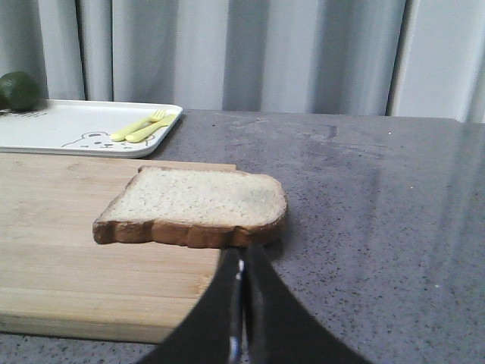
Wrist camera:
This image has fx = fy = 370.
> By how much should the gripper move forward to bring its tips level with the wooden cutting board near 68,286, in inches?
Approx. 3.5 in.
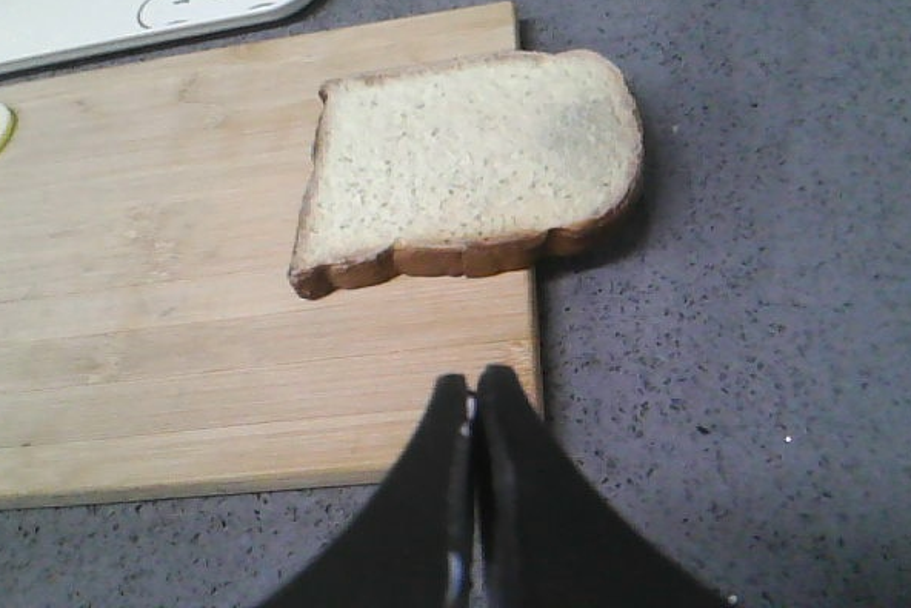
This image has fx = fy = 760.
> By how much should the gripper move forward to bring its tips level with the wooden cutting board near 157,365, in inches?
Approx. 6.2 in.
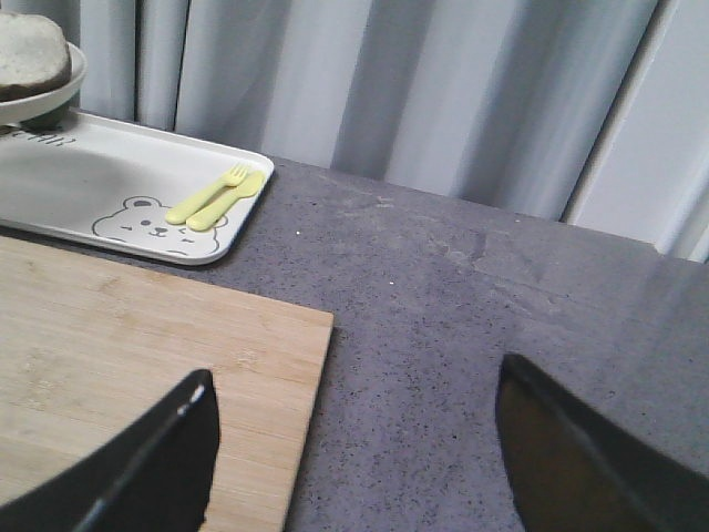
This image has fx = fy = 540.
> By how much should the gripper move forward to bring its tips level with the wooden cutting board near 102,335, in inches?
Approx. 9.0 in.
